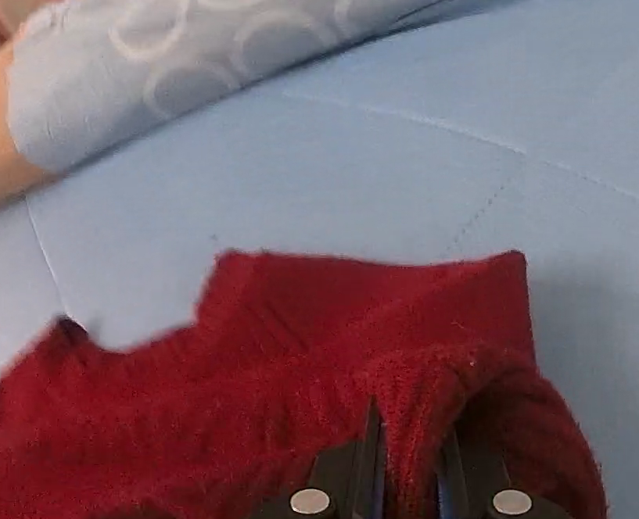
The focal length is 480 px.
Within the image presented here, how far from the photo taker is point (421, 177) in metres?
0.253

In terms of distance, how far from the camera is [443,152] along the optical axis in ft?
0.848

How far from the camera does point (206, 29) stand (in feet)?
1.308

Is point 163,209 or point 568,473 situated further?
point 163,209

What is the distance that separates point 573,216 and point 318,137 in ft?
0.596

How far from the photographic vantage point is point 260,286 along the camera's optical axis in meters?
0.228

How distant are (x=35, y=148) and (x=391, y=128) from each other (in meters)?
0.437

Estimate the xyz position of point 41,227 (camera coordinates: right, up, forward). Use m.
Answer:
(-0.310, 0.040, 0.472)

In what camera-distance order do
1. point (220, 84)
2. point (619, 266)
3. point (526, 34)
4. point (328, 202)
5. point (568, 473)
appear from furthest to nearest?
point (220, 84) > point (526, 34) > point (328, 202) > point (619, 266) > point (568, 473)

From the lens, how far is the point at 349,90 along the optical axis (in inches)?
13.78

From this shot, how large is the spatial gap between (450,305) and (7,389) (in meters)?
0.316

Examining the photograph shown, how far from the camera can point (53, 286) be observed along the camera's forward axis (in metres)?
0.374

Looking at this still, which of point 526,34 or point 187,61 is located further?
point 187,61

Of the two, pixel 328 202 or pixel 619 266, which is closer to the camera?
pixel 619 266

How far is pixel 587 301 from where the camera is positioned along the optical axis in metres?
0.169

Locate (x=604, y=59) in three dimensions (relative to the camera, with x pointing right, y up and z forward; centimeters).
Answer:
(18.0, 13.7, 25.7)

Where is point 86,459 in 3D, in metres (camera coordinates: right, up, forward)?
(-0.113, -0.089, 0.193)

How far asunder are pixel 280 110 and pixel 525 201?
0.226 meters

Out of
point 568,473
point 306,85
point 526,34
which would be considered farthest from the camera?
point 306,85

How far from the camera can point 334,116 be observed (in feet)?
1.090

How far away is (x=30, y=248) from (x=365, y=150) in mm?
384

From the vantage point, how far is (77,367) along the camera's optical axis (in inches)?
10.54
